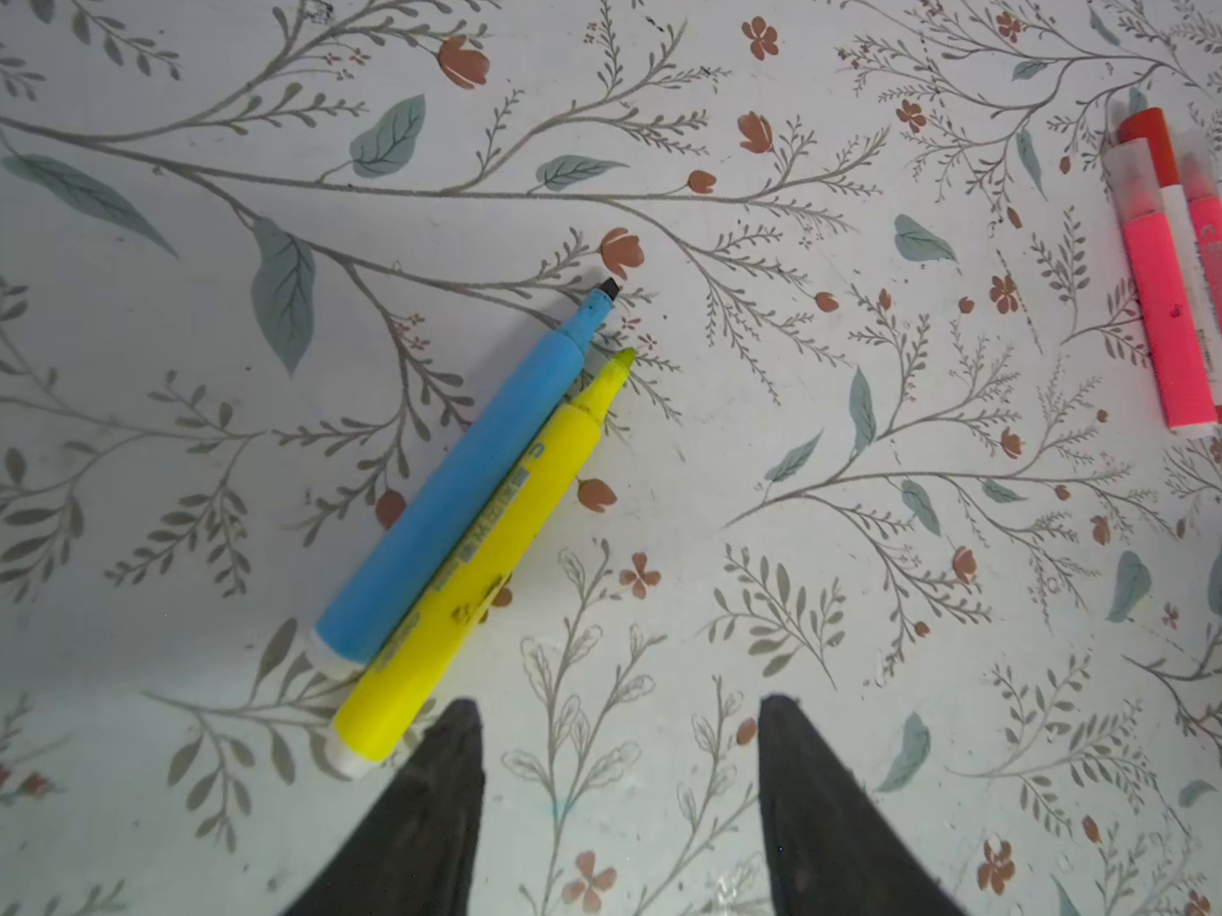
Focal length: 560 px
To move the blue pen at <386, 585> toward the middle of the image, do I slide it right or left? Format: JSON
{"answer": "right"}
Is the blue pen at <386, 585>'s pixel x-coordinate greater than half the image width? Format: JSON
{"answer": "no"}
